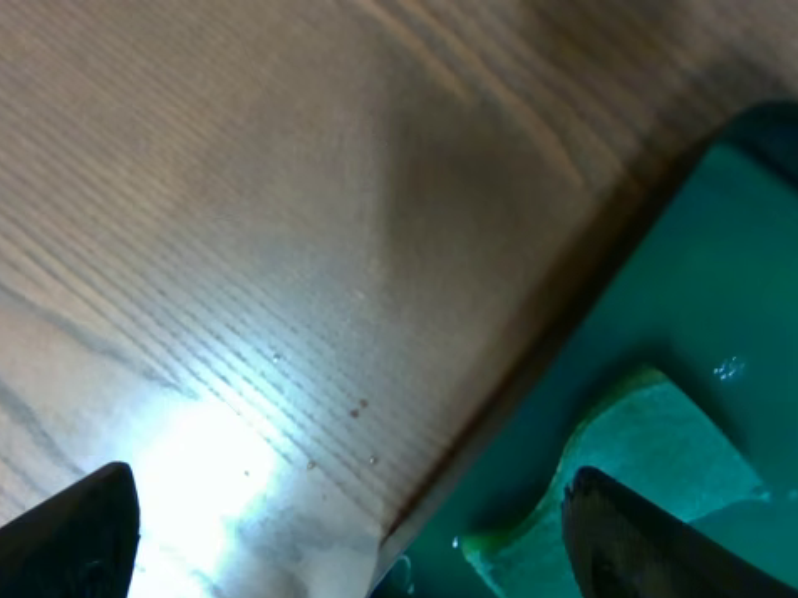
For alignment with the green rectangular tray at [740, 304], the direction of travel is right.
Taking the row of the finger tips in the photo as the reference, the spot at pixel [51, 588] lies below it.
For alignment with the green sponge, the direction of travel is right.
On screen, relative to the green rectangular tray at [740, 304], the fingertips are lower.
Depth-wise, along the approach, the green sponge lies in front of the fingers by 10 cm.
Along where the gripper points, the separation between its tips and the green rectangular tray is 15 cm.
